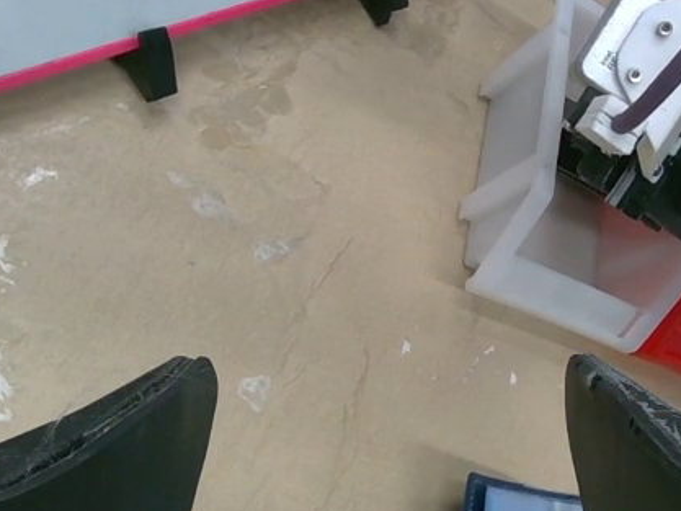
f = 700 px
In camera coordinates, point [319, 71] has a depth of 15.6 inches.
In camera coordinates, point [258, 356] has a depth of 13.3 inches.
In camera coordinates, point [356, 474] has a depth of 13.4 inches.
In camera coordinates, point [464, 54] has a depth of 17.7 inches.
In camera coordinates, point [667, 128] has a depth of 10.3 inches.
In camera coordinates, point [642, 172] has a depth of 11.3 inches.
